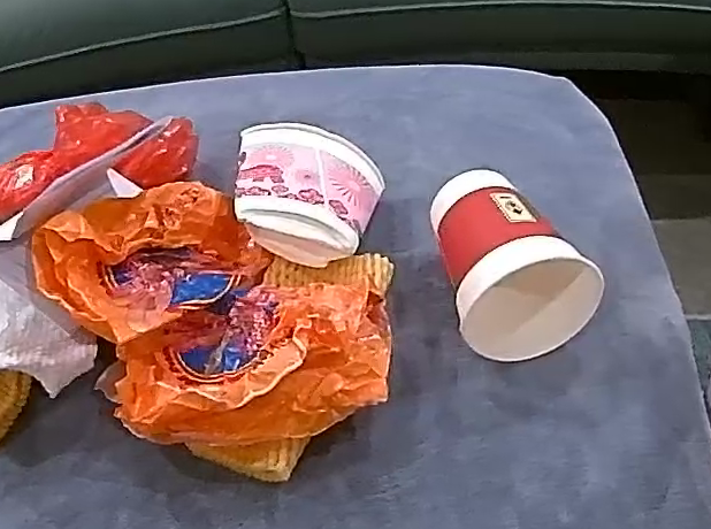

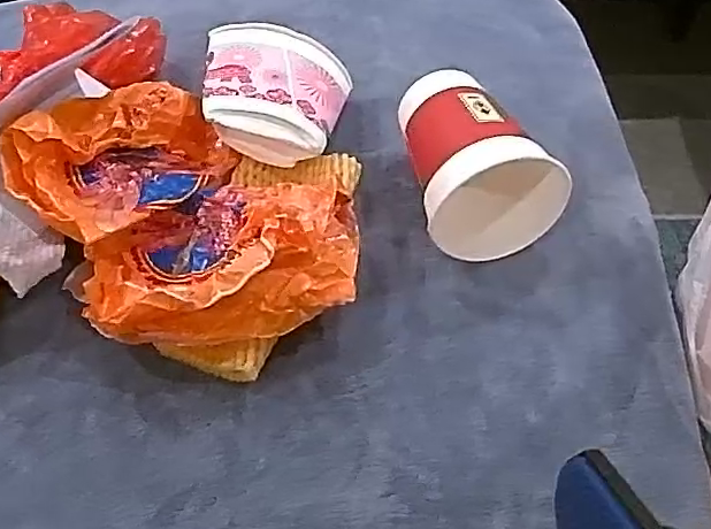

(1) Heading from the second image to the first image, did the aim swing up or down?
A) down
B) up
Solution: B
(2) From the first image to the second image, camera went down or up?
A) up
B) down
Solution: B
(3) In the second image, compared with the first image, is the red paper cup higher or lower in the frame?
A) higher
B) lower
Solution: A
